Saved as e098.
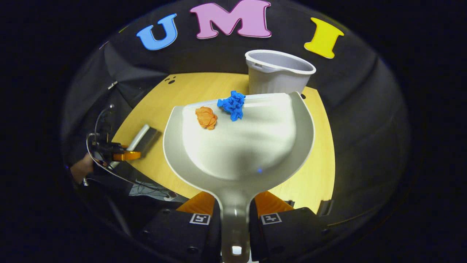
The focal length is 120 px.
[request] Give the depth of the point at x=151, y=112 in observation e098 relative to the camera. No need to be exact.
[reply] 19 in.
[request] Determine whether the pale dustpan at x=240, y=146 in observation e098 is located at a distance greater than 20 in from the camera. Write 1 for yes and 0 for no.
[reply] 0
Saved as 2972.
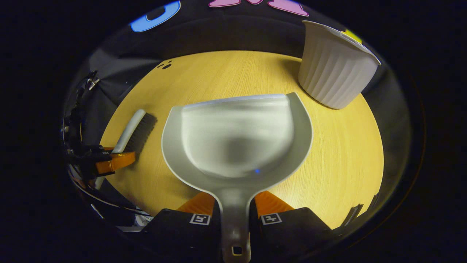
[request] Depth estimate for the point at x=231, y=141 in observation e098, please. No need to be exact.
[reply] 7 in.
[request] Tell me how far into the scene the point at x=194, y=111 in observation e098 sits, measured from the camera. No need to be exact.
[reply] 8 in.
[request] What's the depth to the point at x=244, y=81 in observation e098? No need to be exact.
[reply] 21 in.
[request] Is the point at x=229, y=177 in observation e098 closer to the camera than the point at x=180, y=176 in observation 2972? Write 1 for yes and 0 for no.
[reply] 0
